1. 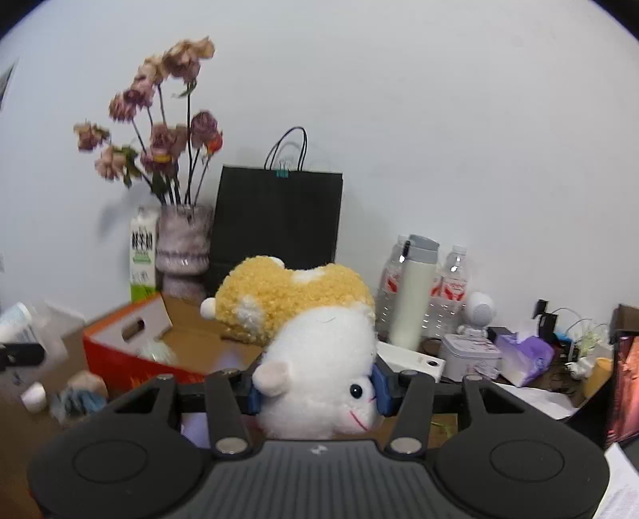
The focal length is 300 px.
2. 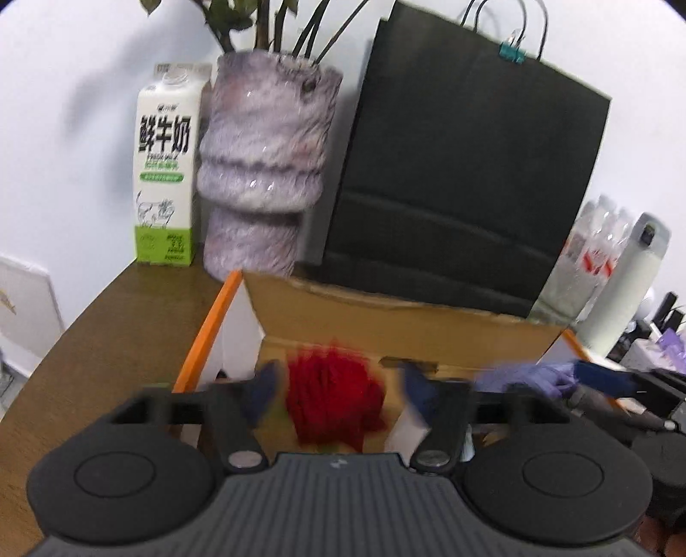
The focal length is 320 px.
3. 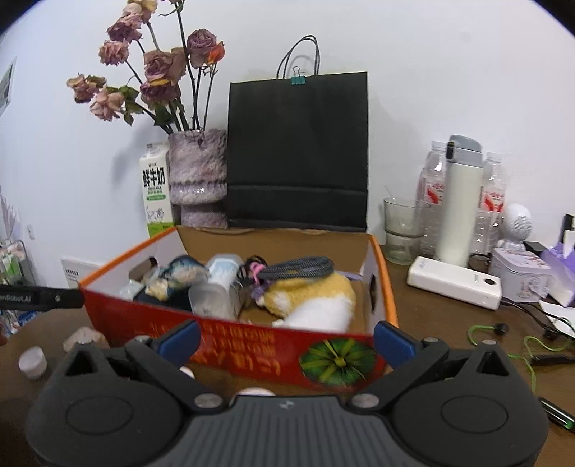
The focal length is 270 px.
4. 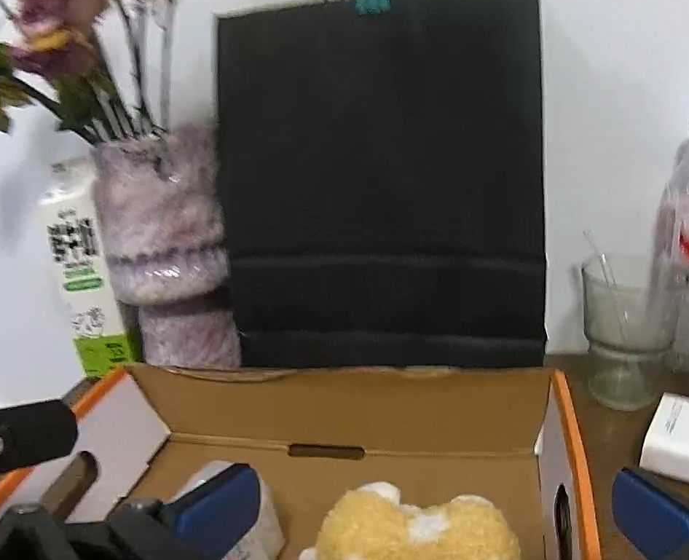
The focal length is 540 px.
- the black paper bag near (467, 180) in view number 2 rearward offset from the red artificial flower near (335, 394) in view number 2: 154 mm
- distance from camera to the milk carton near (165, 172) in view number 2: 284 mm
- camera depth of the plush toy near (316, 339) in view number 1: 117 mm
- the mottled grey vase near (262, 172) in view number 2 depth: 263 mm
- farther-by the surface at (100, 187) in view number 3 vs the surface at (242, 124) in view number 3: 270 mm
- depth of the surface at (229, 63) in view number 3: 469 mm
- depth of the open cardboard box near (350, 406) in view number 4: 363 mm
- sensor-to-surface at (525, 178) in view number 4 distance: 341 mm
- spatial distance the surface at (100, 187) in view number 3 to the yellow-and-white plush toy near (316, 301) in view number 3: 827 mm
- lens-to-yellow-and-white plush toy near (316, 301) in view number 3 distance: 250 mm
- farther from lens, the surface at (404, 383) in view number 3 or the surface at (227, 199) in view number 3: the surface at (227, 199) in view number 3
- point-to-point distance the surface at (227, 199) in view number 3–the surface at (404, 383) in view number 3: 515 mm
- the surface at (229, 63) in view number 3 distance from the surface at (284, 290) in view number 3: 520 mm
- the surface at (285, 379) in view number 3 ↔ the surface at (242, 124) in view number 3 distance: 412 mm
